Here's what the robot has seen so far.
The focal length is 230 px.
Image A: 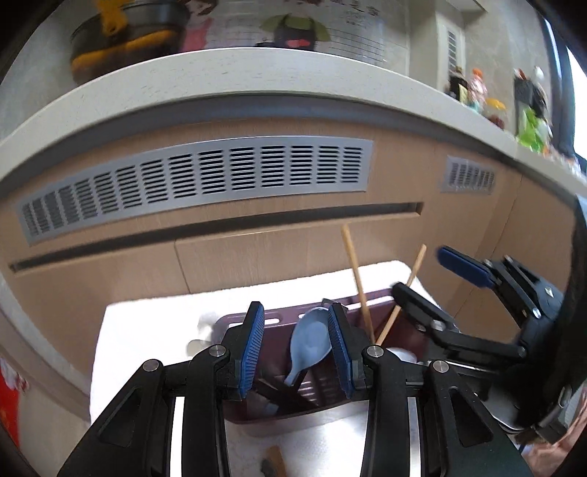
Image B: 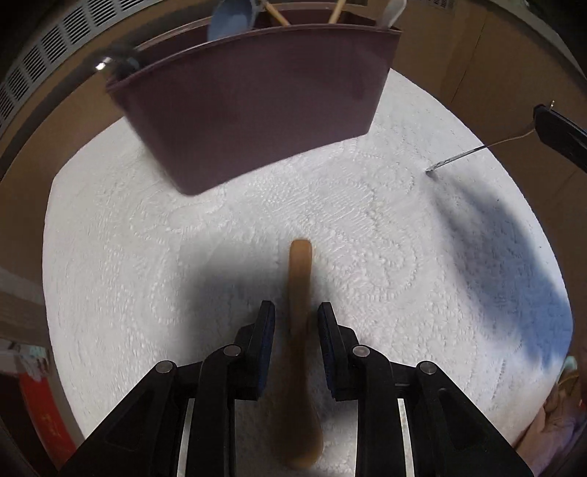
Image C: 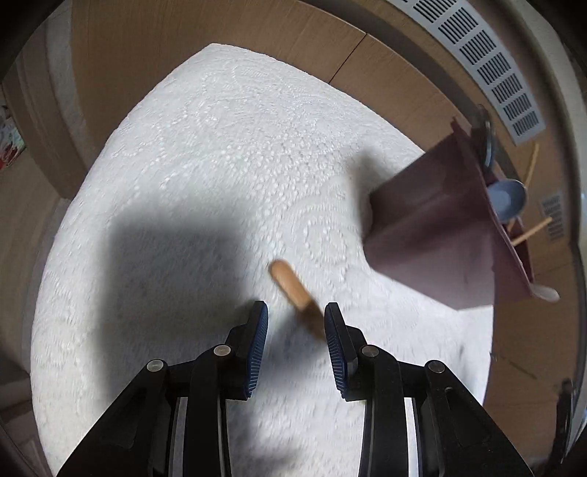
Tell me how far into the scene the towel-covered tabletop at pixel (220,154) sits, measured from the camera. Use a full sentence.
From the lens, the towel-covered tabletop at pixel (220,154) is about 5.4 inches away.
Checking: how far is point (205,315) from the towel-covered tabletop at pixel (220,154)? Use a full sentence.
The direct distance between point (205,315) and the towel-covered tabletop at pixel (220,154) works out to 4.1 inches.
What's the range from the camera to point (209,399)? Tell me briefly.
Point (209,399) has a depth from the camera of 2.0 inches.
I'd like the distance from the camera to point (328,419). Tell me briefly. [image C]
Measured from the camera, point (328,419) is 4.6 inches away.
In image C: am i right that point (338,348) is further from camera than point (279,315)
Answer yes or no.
No
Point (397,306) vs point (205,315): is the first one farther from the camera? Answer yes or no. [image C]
Yes
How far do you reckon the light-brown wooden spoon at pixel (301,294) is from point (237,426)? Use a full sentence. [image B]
A string stretched from the light-brown wooden spoon at pixel (301,294) to point (237,426) would measure 3.7 inches.
